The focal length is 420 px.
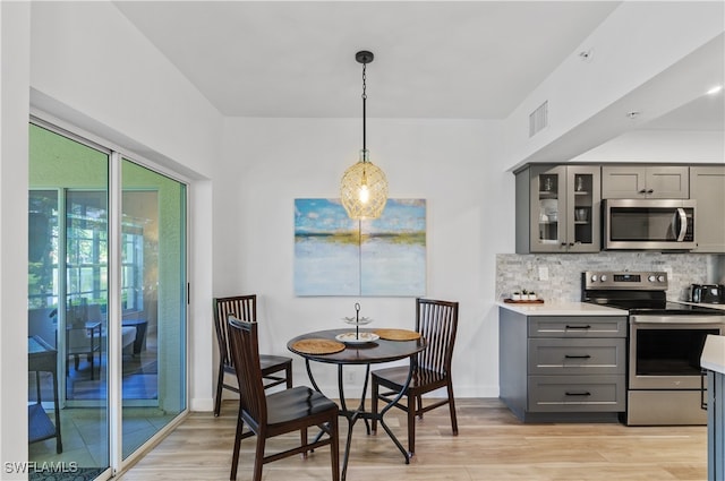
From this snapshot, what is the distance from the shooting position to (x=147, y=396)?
2.93m

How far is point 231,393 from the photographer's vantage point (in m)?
3.82

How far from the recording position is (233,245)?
3.90 m

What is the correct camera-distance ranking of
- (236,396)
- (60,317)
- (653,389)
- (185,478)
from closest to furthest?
1. (60,317)
2. (185,478)
3. (653,389)
4. (236,396)

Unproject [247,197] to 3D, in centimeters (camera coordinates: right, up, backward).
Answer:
(-108, 41, -392)

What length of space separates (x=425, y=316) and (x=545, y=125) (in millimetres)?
1717

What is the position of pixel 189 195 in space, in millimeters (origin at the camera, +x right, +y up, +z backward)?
(-1482, 389, -3564)

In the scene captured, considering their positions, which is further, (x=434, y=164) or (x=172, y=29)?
(x=434, y=164)

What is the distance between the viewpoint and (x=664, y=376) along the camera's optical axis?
3.21 m

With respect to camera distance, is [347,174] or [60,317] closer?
[60,317]

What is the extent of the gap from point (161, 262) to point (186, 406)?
132 cm

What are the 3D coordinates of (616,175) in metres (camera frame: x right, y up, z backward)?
(2.24, 0.57, -3.65)

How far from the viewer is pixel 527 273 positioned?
3.93 metres

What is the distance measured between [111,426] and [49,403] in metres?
0.60

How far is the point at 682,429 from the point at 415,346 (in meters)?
2.27

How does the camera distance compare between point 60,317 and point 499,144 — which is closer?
point 60,317

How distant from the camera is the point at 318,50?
102 inches

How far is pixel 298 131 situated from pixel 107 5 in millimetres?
2005

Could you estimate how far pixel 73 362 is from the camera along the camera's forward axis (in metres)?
2.15

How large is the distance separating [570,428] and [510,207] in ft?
6.34

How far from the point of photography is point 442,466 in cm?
264

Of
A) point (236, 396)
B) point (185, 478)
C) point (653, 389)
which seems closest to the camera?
point (185, 478)

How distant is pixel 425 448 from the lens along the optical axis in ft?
9.44
